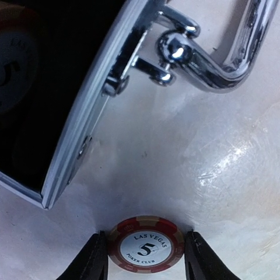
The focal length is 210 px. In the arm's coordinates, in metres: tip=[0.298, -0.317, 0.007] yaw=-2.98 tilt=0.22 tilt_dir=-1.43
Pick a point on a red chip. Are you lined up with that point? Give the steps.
Red chip: at (146, 250)
Going straight down, the gripper lands at: (145, 242)
Offset right in the picture ≈ 0.001 m
Offset up in the picture ≈ -0.002 m
Picture right, in the arm's axes = (cos(yaw), sin(yaw)) = (cos(-2.98), sin(-2.98)) = (-0.987, -0.161)
Picture up, in the arm's axes = (-sin(yaw), cos(yaw)) = (0.161, -0.987)
Move = offset right × picture right + offset up × picture up = 0.001 × (-0.987, -0.161) + (-0.002) × (0.161, -0.987) = (-0.001, 0.002) m
Goal = tip + move = (0.298, -0.317) + (-0.001, 0.002) = (0.297, -0.315) m
Length of the move = √((-0.001)² + 0.002²) = 0.002 m
Lined up (within 0.02 m)? 0.002 < 0.02, so yes
